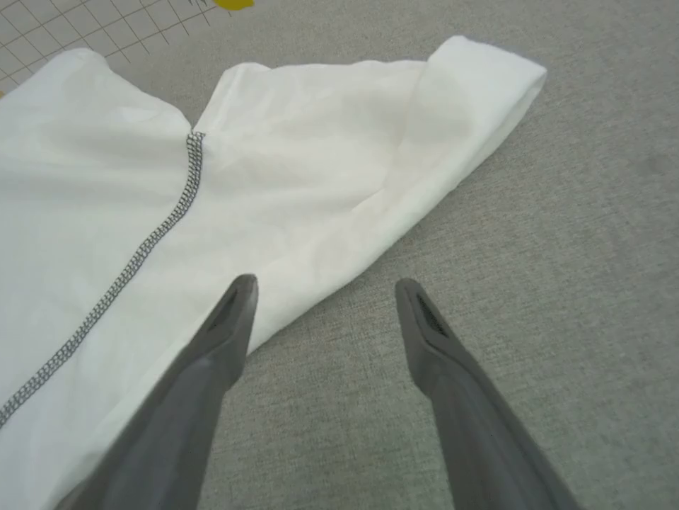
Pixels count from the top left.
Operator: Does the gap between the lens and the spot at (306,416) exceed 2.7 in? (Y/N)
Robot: Y
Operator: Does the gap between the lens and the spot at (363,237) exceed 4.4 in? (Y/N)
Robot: Y
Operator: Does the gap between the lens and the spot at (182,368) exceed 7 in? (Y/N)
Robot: N
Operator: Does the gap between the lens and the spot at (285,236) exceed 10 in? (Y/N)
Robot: N
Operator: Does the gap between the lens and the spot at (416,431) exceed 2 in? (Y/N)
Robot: Y
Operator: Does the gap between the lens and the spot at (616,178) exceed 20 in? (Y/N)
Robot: N
